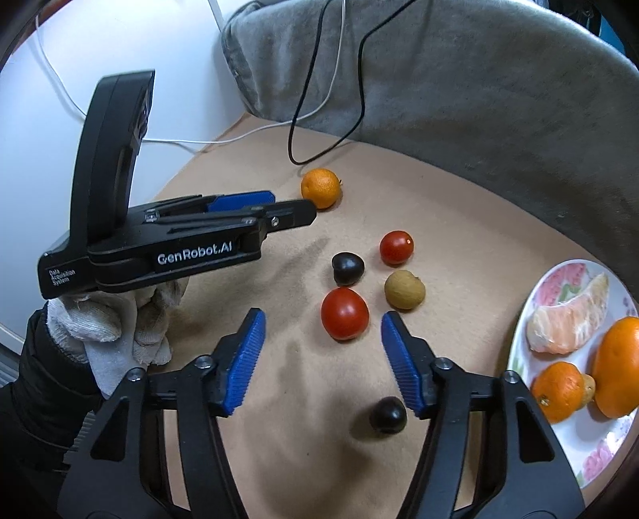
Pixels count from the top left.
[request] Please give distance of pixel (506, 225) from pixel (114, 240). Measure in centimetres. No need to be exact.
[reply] 27
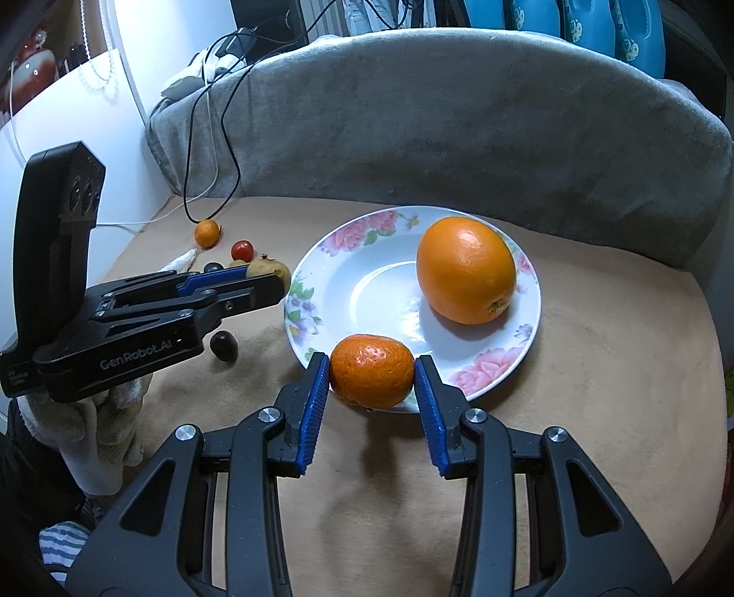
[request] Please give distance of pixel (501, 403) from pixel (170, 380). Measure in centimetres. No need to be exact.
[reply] 26
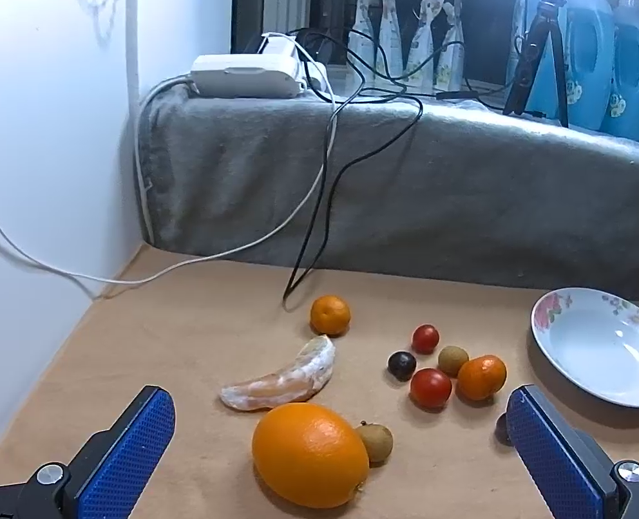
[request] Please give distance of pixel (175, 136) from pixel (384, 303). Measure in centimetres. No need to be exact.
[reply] 29
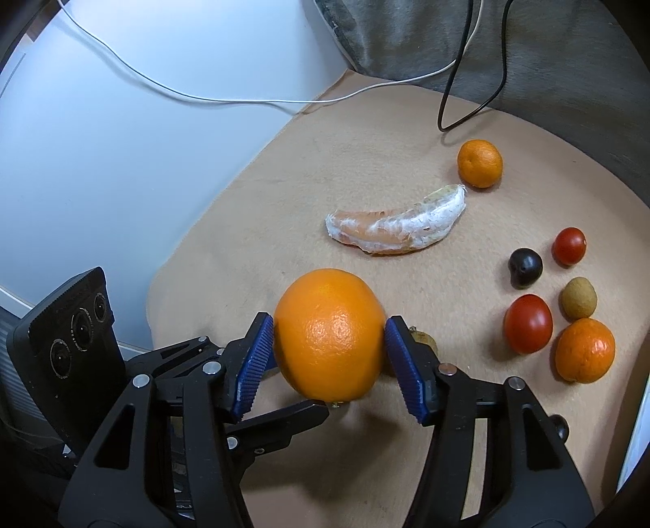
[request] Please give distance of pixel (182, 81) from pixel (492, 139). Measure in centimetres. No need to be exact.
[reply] 32
